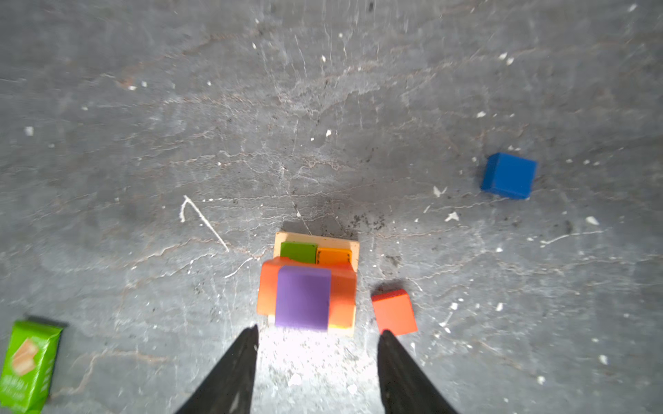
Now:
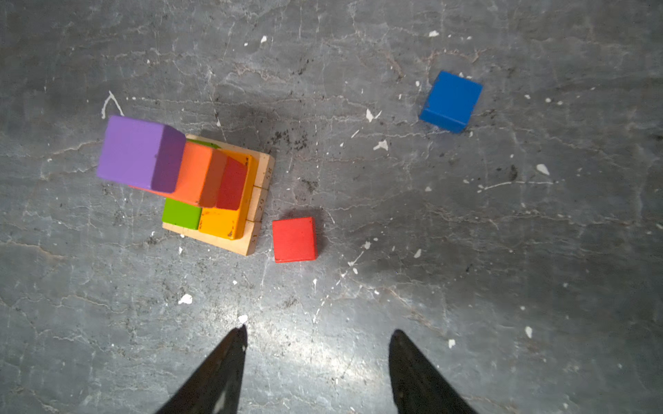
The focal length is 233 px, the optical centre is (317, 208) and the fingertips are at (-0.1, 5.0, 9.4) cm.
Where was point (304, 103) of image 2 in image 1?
[376, 187]
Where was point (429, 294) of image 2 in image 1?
[515, 340]
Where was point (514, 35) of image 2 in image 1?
[549, 109]
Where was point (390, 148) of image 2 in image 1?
[460, 218]
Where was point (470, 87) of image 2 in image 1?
[527, 164]
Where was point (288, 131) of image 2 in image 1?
[365, 214]
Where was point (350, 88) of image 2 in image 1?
[416, 169]
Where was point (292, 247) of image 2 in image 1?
[395, 322]
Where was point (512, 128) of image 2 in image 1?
[561, 189]
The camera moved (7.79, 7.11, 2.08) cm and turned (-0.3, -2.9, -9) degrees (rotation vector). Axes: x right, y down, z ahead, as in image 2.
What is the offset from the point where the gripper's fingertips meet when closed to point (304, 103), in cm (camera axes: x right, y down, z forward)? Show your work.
Same point in image 1: (376, 187)
Lens distortion: small
Corrected for the turn = (376, 187) rotated by (0.3, 2.9, 9) degrees = (391, 196)
Shift in y = 196 − 103 = 93 px
Pixels from centre = 196 − 208 = -12 px
Depth = (focal length × move down − pixels from centre × move ahead) / shift = (233 × 7.11 − (-12) × 2.08) / 93 = (1656.63 − (-24.96)) / 93 = 1681.59 / 93 = 18.1 cm
Right of the camera ≈ -1.0 cm
Down from the camera ≈ -7.6 cm
From the fingertips = (right, down, depth) − fingertips = (-1.0, -7.6, 18.1) − (-0.1, 5.0, 9.4) = (-0.9, -12.6, 8.7) cm
Is that point where the fingertips would close? no
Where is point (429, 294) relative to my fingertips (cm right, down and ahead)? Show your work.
Same point in image 1: (515, 340)
Lens distortion: small
Corrected for the turn = (515, 340) rotated by (0.3, 2.9, 9) degrees = (511, 376)
Shift in x = 511 − 429 = 82 px
Pixels from centre = 511 − 317 = 194 px
Depth = (focal length × move right − pixels from centre × move ahead) / shift = (233 × 7.79 − 194 × 2.08) / 82 = (1815.07 − 403.52) / 82 = 1411.55 / 82 = 17.2 cm
Right of the camera ≈ 8.4 cm
Down from the camera ≈ 6.0 cm
From the fingertips = (right, down, depth) − fingertips = (8.4, 6.0, 17.2) − (-0.1, 5.0, 9.4) = (8.5, 1.0, 7.8) cm
Is that point where the fingertips would close? no
